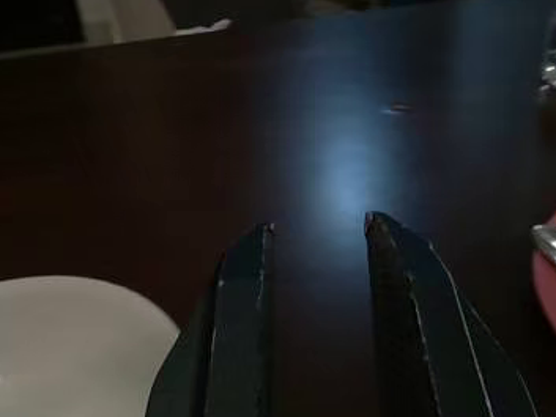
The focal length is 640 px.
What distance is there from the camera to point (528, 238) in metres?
0.360

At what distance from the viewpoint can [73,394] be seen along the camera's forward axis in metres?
0.258

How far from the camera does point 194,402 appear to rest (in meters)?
0.072

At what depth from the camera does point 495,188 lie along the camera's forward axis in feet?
1.341

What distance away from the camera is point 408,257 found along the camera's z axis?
0.090 metres

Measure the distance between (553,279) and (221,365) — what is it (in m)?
0.276

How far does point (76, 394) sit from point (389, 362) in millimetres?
200

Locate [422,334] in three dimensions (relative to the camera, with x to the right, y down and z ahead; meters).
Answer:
(0.017, 0.015, 0.078)

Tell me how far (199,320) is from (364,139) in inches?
15.88

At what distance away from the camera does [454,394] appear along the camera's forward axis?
71mm

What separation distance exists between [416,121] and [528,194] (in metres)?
0.117

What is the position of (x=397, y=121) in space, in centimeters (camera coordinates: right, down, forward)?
(9.2, -6.7, 49.1)

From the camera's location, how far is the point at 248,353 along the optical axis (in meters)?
0.076

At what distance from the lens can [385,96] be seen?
0.529 metres

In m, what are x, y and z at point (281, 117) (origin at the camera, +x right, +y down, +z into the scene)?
(0.002, -0.073, 0.506)

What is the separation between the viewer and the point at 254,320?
0.080m

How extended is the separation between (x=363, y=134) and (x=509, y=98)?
0.135 m
